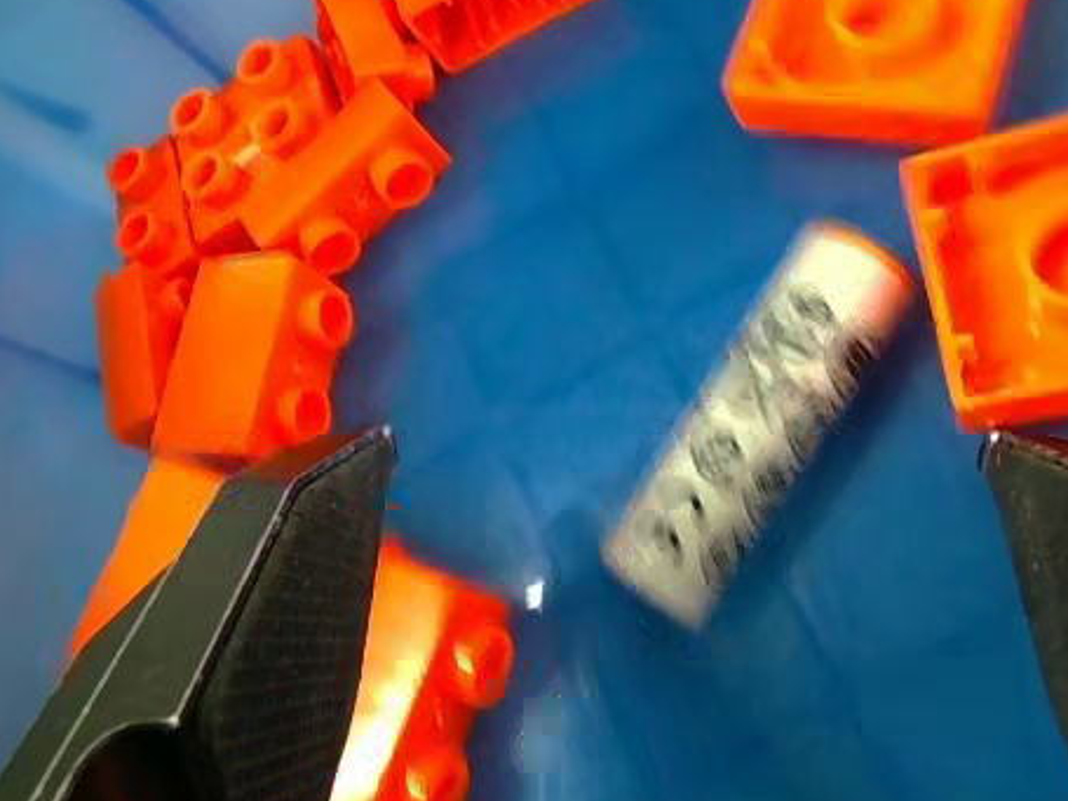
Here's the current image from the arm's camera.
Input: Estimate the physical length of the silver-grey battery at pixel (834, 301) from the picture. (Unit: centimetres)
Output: Best guess, 5.0 centimetres.
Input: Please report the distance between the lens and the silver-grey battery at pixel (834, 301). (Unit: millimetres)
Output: Roughly 109 millimetres from the viewpoint.
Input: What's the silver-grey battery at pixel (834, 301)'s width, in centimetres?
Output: I'd put it at 1.5 centimetres.
